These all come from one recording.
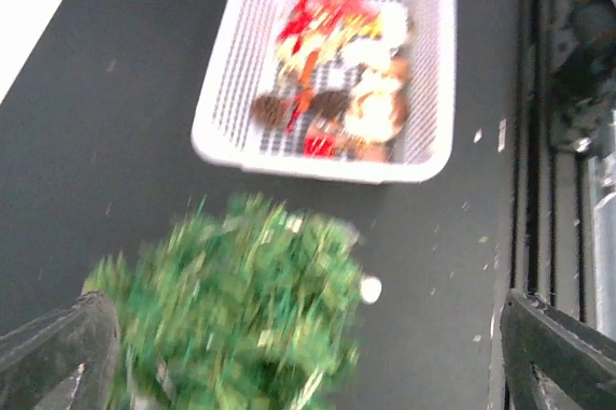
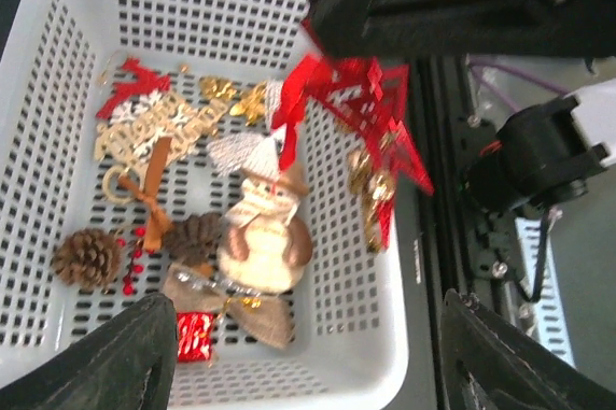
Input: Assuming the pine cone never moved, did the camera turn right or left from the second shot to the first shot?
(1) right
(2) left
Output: (2) left
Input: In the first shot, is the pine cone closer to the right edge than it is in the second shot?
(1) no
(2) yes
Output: (2) yes
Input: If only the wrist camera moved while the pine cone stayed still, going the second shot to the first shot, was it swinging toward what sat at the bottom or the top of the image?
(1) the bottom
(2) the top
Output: (1) the bottom
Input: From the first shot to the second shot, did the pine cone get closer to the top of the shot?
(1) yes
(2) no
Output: (2) no
